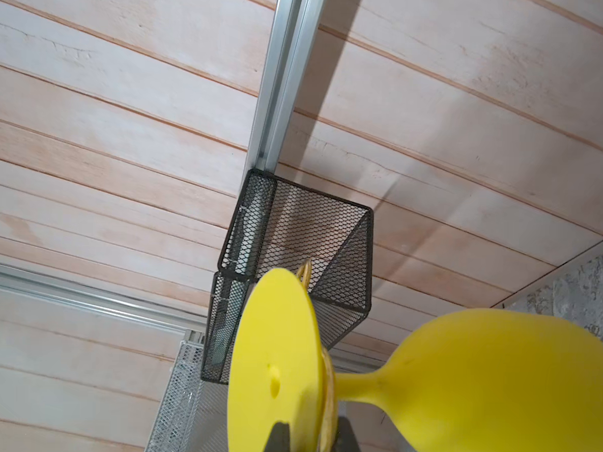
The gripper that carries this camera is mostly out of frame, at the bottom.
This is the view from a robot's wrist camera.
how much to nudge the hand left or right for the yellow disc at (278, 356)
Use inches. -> 0.3 inches left
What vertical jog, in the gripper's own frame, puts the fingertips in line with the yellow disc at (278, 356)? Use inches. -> 0.5 inches up
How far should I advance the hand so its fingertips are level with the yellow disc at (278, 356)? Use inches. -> 0.6 inches
